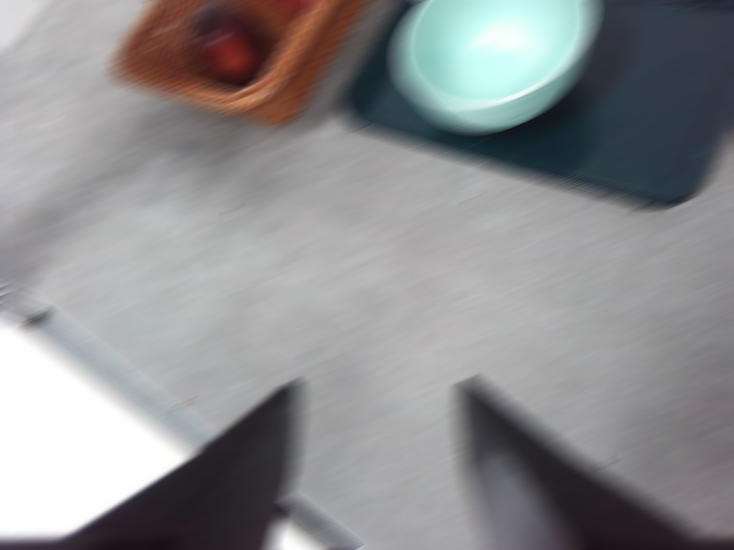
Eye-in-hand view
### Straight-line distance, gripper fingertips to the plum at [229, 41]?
0.390 m

